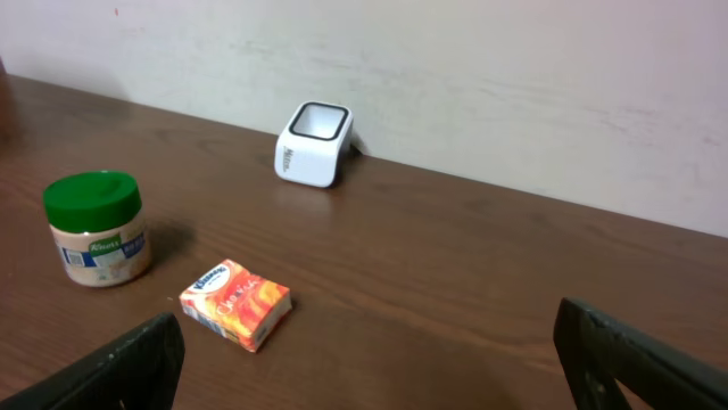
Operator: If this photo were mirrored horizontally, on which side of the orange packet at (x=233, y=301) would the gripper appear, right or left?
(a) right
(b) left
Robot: b
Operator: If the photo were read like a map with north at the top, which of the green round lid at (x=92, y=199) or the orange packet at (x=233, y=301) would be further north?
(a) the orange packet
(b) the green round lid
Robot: b
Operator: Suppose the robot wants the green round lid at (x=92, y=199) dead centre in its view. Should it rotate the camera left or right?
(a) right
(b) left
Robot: b
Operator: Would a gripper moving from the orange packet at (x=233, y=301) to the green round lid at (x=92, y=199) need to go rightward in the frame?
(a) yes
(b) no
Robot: b
